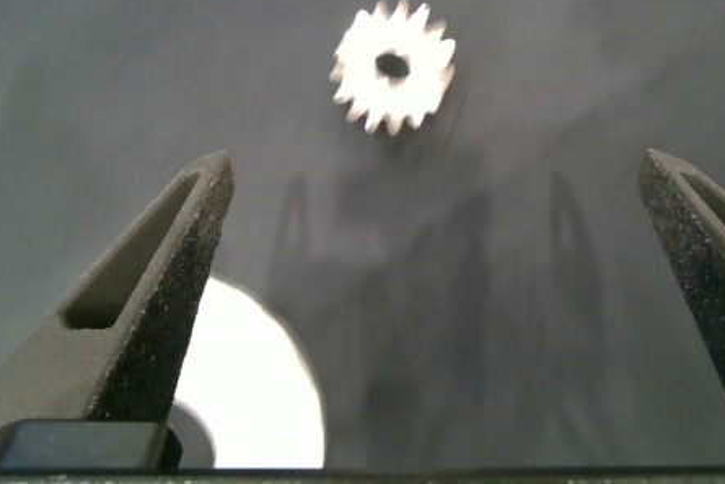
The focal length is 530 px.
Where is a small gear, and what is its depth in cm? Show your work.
Pixel: (391, 70)
Opposite edges: (365, 122), (424, 4)
Size in the image = √((424 − 365)² + (122 − 4)²) = 132 px
Actual size ≈ 4.7 cm
Distance from the camera = focal length × actual size / size in the image = 530 × 4.7 / 132 = 18.9 cm
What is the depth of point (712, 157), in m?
0.20
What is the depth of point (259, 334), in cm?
21.0
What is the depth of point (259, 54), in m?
0.22
